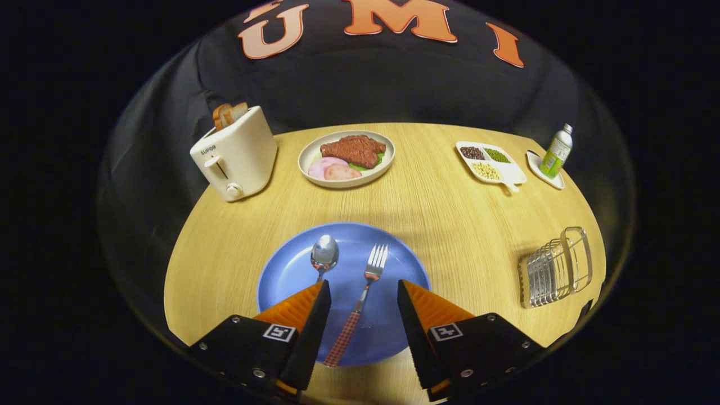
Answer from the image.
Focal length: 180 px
* **the fork near (360,301) distance from lens:** 7.5 inches
* **spatial distance the fork near (360,301) to the point at (365,127):** 20.3 inches
* **the point at (212,180) depth (from camera):** 10.4 inches
* **3D distance between the spoon near (324,254) and the blue plate near (281,281):** 2.9 inches
* **depth at the point at (454,283):** 7.8 inches
